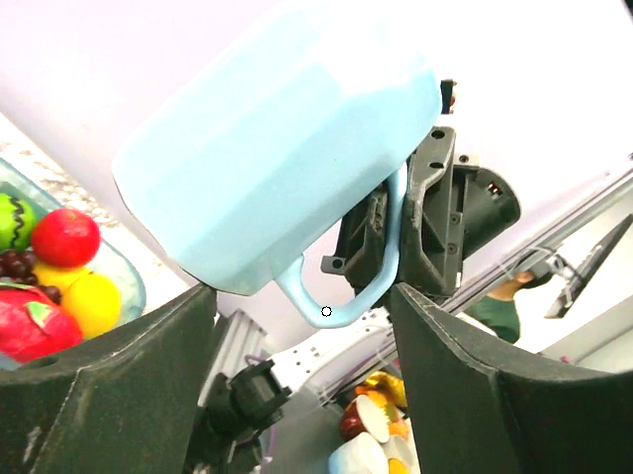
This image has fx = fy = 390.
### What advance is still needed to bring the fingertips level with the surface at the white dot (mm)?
That'd be 5 millimeters.

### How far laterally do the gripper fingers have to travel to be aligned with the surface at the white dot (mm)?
10 millimeters to the right to line up with the surface at the white dot.

